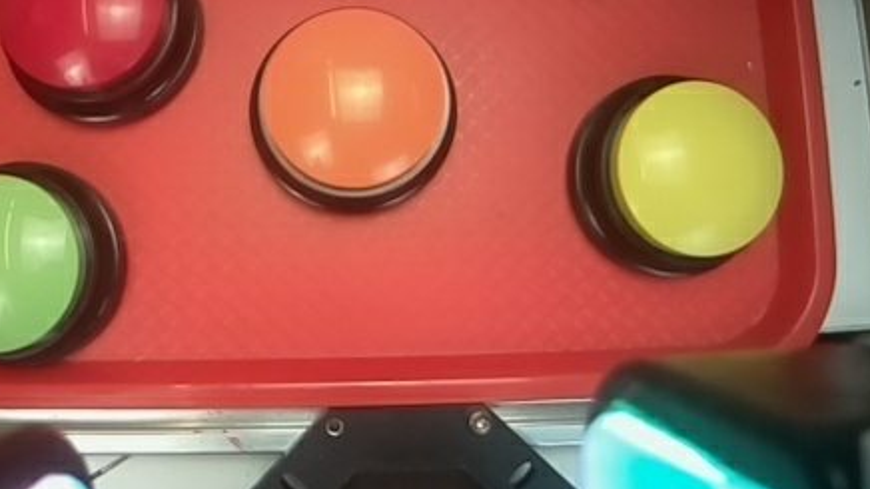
- What gripper opening do I need for the orange domed button at column 350, row 102? Round it. Answer in a sentence.
- The estimated width of the orange domed button at column 350, row 102 is 3 inches.
- Say the depth of the round pale-yellow domed button at column 695, row 170. Round it. Answer in a sentence.
- The distance from the camera to the round pale-yellow domed button at column 695, row 170 is 10 inches.
